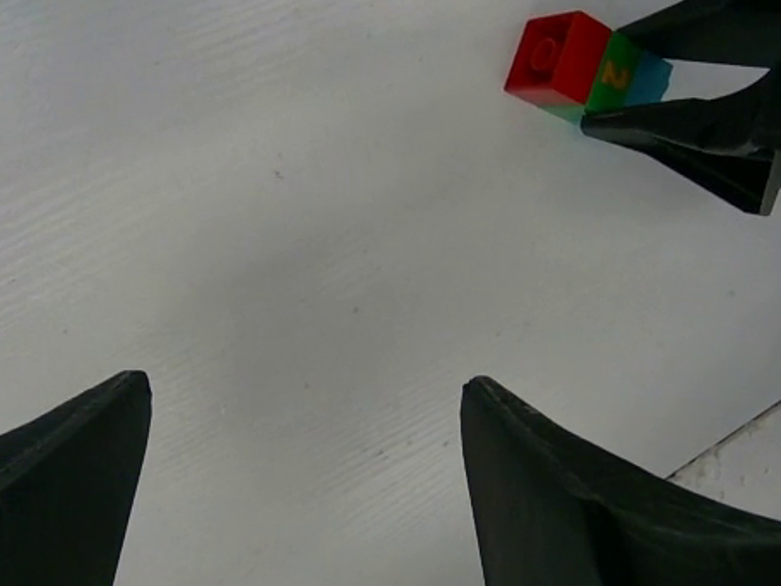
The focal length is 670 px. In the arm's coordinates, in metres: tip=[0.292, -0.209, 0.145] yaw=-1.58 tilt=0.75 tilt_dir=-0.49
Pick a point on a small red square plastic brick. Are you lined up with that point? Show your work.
Small red square plastic brick: at (562, 45)
Spot straight below the gripper: (185, 288)
Offset right in the picture ≈ 0.146 m
Offset up in the picture ≈ 0.093 m
Picture right, in the arm's axes = (cos(yaw), sin(yaw)) = (cos(-1.58), sin(-1.58)) = (-0.009, -1.000)
Picture up, in the arm's axes = (-sin(yaw), cos(yaw)) = (1.000, -0.009)
Move = offset right × picture right + offset up × picture up = 0.146 × (-0.009, -1.000) + 0.093 × (1.000, -0.009) = (0.092, -0.147) m
New position = tip + move = (0.292, -0.209) + (0.092, -0.147) = (0.384, -0.356) m
Distance to move = √(0.092² + (-0.147)²) = 0.173 m
Lined up (within 0.02 m)? 0.173 ≥ 0.02, so no
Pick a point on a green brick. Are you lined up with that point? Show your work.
Green brick: at (619, 62)
Spot straight below the gripper: (185, 288)
Offset right in the picture ≈ 0.172 m
Offset up in the picture ≈ 0.089 m
Picture right, in the arm's axes = (cos(yaw), sin(yaw)) = (cos(-1.58), sin(-1.58)) = (-0.009, -1.000)
Picture up, in the arm's axes = (-sin(yaw), cos(yaw)) = (1.000, -0.009)
Move = offset right × picture right + offset up × picture up = 0.172 × (-0.009, -1.000) + 0.089 × (1.000, -0.009) = (0.087, -0.173) m
New position = tip + move = (0.292, -0.209) + (0.087, -0.173) = (0.379, -0.382) m
Distance to move = √(0.087² + (-0.173)²) = 0.194 m
Lined up (within 0.02 m)? 0.194 ≥ 0.02, so no
